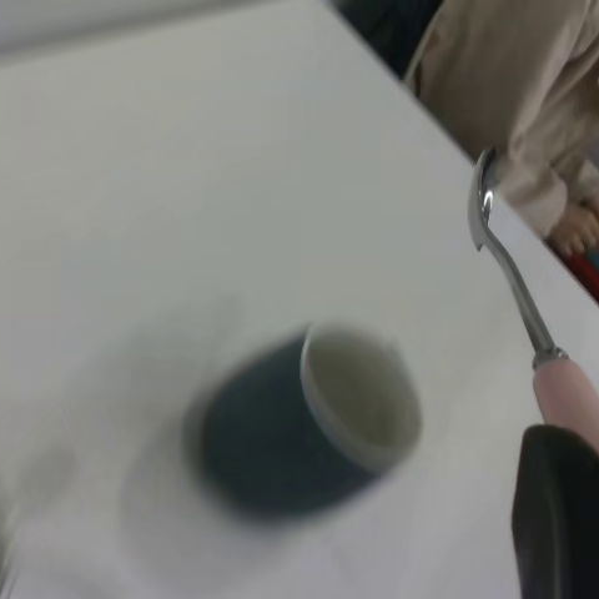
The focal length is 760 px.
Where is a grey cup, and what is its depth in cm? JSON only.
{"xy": [313, 417], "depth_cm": 33.4}
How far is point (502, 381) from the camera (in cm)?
62.4
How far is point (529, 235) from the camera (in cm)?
81.3
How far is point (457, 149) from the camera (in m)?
0.811
